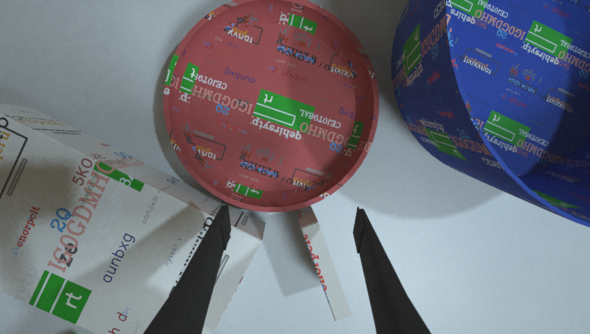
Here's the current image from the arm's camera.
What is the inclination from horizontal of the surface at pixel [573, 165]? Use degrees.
about 81 deg
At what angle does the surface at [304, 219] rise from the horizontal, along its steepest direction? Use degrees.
about 90 deg
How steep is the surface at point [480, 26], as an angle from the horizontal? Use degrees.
about 0 deg
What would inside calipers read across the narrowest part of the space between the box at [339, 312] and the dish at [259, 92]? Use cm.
about 0.5 centimeters
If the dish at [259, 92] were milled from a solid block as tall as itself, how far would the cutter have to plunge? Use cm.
about 1.7 centimeters
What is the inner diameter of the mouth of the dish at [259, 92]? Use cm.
about 13.6 centimeters
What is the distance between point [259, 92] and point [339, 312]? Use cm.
about 15.5 centimeters
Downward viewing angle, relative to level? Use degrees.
about 85 deg
